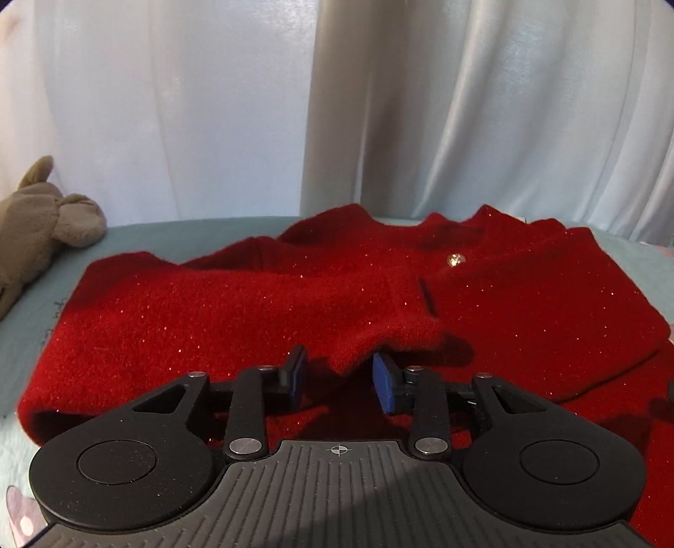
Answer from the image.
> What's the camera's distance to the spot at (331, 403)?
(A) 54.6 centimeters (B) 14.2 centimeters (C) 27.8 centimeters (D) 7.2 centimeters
(B) 14.2 centimeters
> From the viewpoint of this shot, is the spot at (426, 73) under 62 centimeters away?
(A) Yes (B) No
(A) Yes
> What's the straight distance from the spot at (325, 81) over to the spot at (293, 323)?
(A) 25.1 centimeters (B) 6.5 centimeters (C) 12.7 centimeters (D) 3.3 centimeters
(A) 25.1 centimeters
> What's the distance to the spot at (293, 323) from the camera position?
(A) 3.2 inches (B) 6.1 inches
(B) 6.1 inches
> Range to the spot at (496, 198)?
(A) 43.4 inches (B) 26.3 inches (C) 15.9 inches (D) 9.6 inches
(C) 15.9 inches
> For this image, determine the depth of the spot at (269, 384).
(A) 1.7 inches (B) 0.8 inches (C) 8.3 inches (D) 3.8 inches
(D) 3.8 inches
